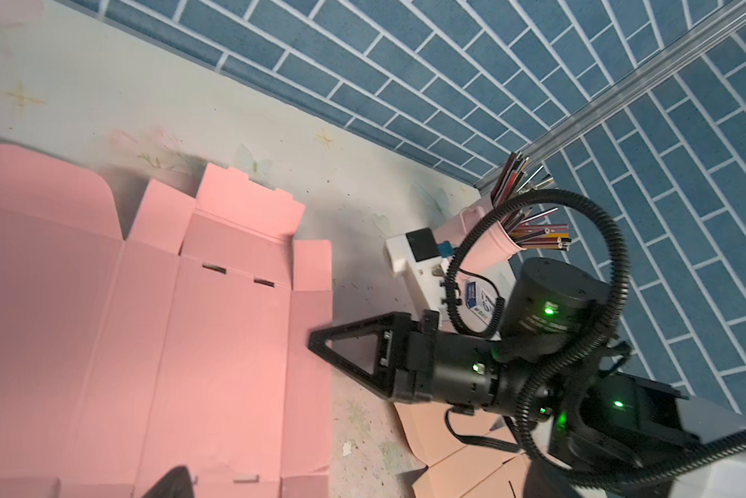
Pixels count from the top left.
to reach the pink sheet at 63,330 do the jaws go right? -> no
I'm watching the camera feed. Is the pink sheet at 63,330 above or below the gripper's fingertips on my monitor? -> above
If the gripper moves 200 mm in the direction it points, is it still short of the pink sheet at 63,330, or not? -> no
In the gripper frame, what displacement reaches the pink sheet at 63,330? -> left: 183 mm, down: 56 mm, forward: 138 mm
